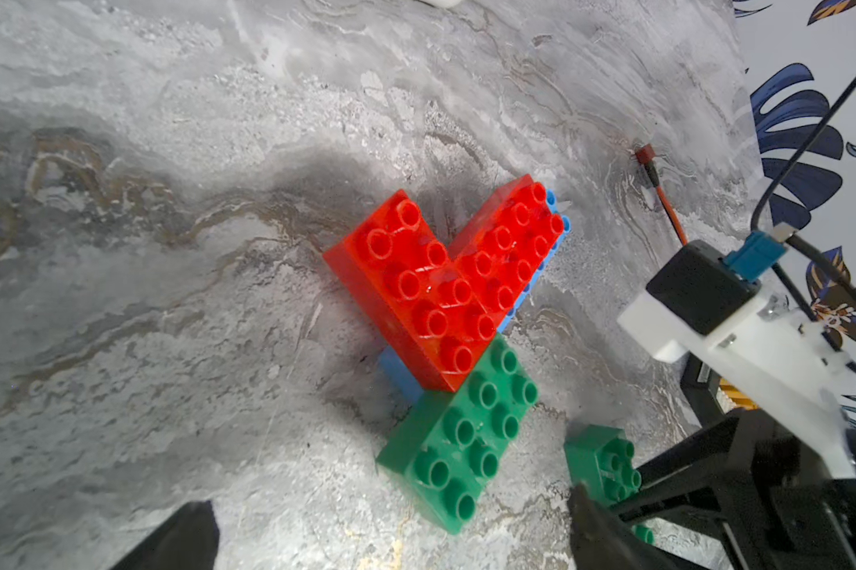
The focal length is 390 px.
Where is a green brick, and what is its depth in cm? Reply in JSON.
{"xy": [442, 455], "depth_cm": 13.1}
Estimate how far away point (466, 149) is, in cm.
20.9
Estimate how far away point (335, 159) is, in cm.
16.7
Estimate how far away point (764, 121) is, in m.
0.516
